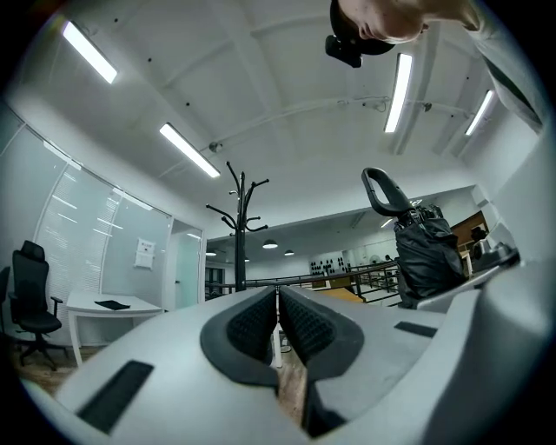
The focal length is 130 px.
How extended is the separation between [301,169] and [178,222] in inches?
129.60

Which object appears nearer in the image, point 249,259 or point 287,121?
point 287,121

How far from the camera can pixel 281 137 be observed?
252.1 centimetres

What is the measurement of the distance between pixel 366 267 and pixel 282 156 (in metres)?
6.317

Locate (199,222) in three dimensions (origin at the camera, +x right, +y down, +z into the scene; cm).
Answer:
(-211.6, 2.1, 323.6)

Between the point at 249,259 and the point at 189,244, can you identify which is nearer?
the point at 189,244

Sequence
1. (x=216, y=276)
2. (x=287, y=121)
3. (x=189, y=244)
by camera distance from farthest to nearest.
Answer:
(x=216, y=276), (x=189, y=244), (x=287, y=121)

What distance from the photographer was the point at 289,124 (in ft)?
7.439

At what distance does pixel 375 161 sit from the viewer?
2790 mm

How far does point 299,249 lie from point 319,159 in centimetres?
406.8

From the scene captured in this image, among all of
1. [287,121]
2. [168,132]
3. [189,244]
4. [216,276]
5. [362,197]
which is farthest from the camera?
[216,276]

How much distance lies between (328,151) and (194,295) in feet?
16.096

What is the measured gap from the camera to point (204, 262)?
310.9cm

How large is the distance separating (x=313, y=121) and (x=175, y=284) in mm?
5202

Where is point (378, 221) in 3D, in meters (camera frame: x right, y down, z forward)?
(4.975, -0.048, 5.583)

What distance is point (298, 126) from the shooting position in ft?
7.595

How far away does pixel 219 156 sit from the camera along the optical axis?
2.710 meters

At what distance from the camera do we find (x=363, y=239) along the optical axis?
229.00 inches

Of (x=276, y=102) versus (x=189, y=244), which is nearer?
(x=276, y=102)

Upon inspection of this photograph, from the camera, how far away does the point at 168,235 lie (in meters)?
2.338

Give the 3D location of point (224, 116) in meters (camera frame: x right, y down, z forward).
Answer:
(-0.985, -1.967, 1.939)

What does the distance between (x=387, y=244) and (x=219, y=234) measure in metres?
7.666

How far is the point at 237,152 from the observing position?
8.881ft
